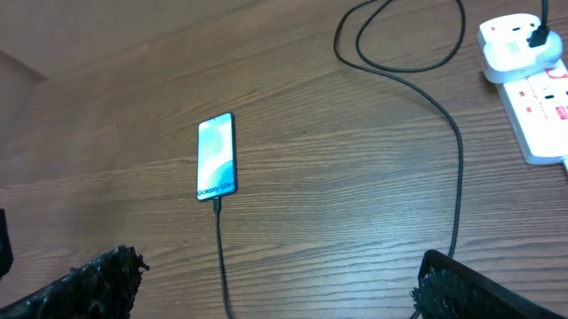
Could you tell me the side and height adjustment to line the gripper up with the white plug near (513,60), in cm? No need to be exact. 26 to the right, 4 up
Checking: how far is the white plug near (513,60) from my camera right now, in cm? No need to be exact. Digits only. 33
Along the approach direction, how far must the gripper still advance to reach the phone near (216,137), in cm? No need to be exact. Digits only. 41
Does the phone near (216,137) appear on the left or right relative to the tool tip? left
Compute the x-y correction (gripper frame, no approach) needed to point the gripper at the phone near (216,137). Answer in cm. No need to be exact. 12 to the left, 11 down
